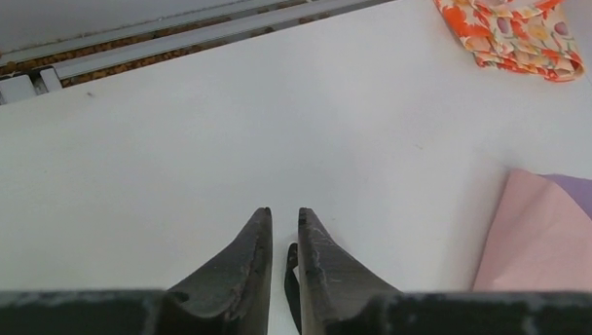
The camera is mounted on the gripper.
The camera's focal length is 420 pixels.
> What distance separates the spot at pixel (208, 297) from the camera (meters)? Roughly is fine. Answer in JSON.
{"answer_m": 0.07}
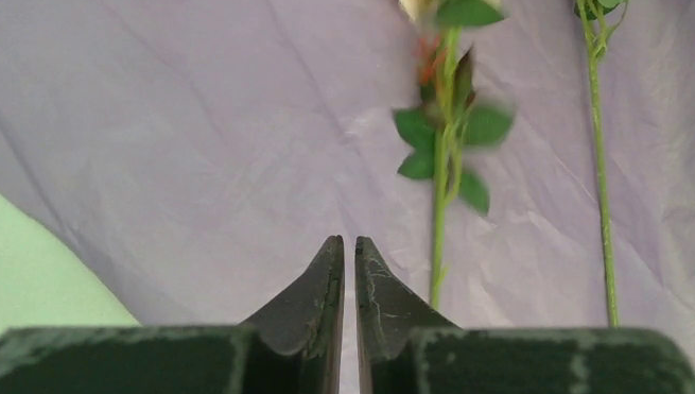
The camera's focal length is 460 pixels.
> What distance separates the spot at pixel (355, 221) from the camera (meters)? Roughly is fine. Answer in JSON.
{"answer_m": 0.28}
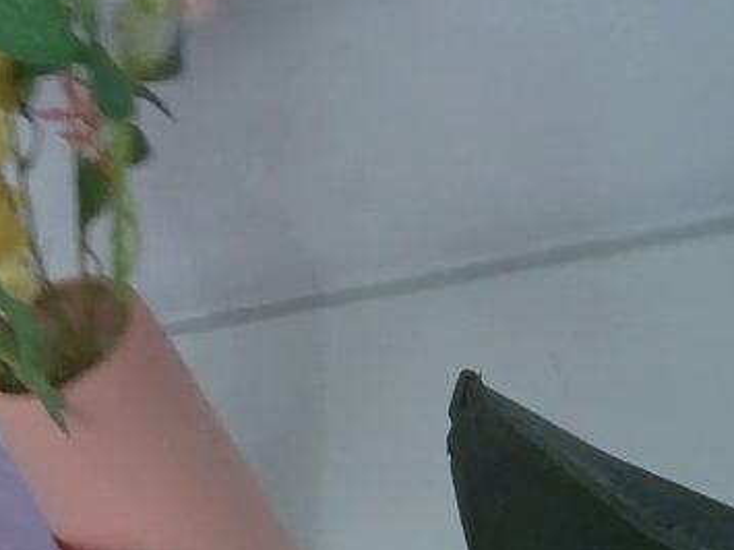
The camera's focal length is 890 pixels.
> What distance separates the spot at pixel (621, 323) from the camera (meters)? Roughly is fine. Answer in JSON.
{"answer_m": 0.71}
